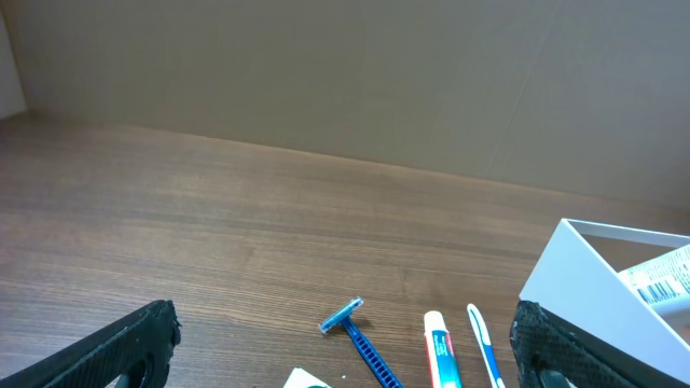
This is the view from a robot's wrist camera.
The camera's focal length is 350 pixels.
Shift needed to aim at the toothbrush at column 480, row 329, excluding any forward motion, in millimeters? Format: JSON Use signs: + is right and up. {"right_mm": 120, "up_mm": -173}
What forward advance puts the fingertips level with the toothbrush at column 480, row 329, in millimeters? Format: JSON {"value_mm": 156}
